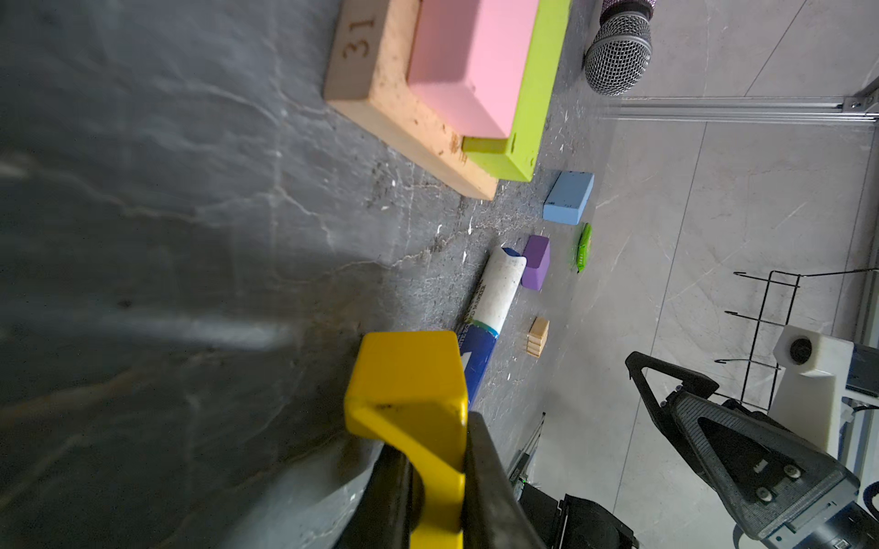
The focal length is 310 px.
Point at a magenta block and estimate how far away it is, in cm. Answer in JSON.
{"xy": [535, 252], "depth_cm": 23.6}
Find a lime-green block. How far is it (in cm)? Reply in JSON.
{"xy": [505, 157], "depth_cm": 8.9}
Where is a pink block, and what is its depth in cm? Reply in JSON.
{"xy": [471, 35], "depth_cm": 5.9}
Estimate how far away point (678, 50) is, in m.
0.596
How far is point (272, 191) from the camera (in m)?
0.062
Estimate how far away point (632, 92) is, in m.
0.728
